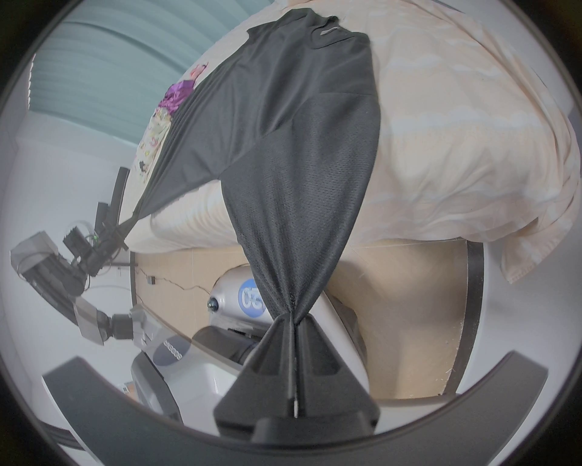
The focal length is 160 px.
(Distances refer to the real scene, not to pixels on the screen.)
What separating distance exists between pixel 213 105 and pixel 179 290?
50.88 inches

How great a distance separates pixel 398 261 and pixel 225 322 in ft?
1.855

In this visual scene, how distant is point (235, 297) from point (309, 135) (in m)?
0.410

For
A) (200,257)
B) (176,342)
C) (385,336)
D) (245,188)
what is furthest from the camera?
(200,257)

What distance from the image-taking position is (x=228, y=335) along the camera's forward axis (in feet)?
1.000

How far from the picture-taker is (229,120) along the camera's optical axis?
214mm

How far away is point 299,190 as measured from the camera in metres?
0.118

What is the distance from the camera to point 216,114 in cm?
24.1

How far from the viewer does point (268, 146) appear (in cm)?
14.7

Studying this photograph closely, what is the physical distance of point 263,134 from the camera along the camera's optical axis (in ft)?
0.529

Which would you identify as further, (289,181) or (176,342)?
(176,342)

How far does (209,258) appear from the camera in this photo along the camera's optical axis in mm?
897

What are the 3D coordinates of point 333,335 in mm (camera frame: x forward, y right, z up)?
(292, 93, -218)

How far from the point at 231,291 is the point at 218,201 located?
296 millimetres

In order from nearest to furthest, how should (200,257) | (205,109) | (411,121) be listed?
(411,121) < (205,109) < (200,257)

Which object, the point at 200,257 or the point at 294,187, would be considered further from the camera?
the point at 200,257

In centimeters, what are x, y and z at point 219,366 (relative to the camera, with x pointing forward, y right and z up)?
(15.7, -9.3, -17.5)

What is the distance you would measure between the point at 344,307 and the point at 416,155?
1.440ft

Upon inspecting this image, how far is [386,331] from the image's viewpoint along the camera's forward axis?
1.377 feet

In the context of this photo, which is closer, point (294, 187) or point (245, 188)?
point (294, 187)

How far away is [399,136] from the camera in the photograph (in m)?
0.098

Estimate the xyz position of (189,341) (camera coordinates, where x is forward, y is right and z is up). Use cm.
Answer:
(21.2, -17.6, -19.0)

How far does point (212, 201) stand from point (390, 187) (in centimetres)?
21.8
